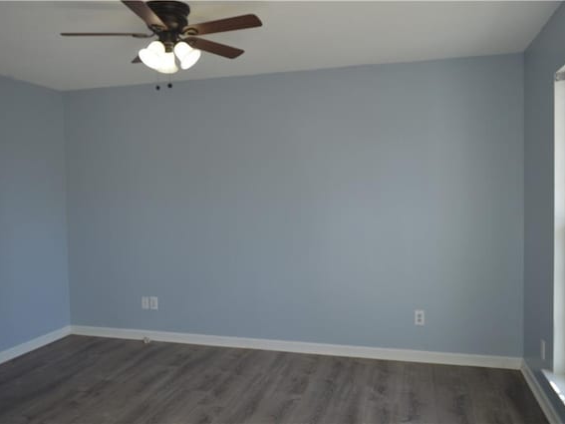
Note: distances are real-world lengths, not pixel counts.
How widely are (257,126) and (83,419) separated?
2.60 m

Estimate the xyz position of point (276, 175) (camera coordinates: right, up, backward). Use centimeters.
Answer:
(-5, 33, -388)

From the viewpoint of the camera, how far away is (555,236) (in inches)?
103

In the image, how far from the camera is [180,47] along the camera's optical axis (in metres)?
2.28

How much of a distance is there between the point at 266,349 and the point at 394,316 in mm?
1155

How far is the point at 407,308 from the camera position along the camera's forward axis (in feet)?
12.0

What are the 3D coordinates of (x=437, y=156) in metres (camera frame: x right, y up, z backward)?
(1.24, 0.45, -3.56)

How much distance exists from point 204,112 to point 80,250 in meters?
1.92

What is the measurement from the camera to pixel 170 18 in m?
2.34

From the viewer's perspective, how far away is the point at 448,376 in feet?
10.9

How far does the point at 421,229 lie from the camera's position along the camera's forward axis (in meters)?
3.60

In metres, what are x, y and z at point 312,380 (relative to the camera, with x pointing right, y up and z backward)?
(0.22, -1.25, -3.28)

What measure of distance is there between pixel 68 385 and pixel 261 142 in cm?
247

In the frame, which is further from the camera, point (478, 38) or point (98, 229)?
point (98, 229)

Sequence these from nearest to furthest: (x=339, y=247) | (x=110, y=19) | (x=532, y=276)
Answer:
(x=110, y=19), (x=532, y=276), (x=339, y=247)

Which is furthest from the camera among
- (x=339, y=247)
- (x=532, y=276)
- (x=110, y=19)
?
(x=339, y=247)

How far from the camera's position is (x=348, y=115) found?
3.72 meters

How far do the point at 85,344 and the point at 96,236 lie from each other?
1041 millimetres

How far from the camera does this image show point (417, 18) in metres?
2.69

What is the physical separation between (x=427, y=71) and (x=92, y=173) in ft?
10.7

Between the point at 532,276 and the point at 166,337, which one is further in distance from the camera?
the point at 166,337

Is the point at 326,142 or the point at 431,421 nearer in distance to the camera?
the point at 431,421

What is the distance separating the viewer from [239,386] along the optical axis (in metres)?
3.19
